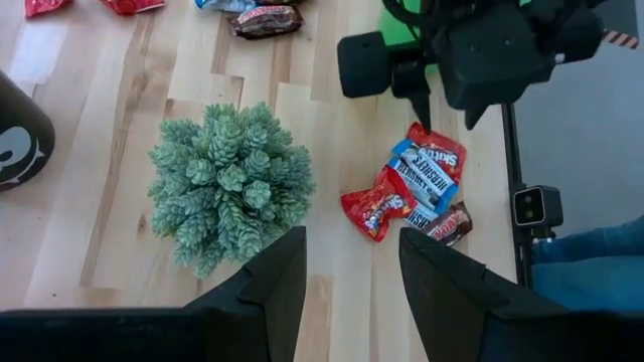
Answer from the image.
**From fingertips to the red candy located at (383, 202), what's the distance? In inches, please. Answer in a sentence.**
The straight-line distance between the gripper tips and the red candy located at (383, 202) is 10.7 inches.

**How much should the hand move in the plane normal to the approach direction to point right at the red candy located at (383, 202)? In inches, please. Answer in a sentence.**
Aligning the claw with the red candy located at (383, 202) in the end effector's frame takes 2.2 inches to the right and 3.7 inches down.

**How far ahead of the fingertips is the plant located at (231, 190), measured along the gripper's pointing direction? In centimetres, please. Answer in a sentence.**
In the gripper's forward direction, the gap from the tips to the plant located at (231, 190) measures 13.4 centimetres.

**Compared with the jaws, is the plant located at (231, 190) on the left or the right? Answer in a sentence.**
Compared with the jaws, the plant located at (231, 190) is off to the left.

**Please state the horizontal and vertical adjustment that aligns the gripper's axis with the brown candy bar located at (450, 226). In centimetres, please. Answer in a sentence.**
To center the brown candy bar located at (450, 226) on the tool axis, the gripper moves 13.6 centimetres to the right and 12.2 centimetres down.

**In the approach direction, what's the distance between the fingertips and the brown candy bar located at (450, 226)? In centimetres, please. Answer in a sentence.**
Along where the gripper points, the separation between its tips and the brown candy bar located at (450, 226) is 24.5 centimetres.

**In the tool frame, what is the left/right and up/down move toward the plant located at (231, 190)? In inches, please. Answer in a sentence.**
To center the plant located at (231, 190) on the tool axis, the gripper moves 3.2 inches to the left and 1.3 inches down.

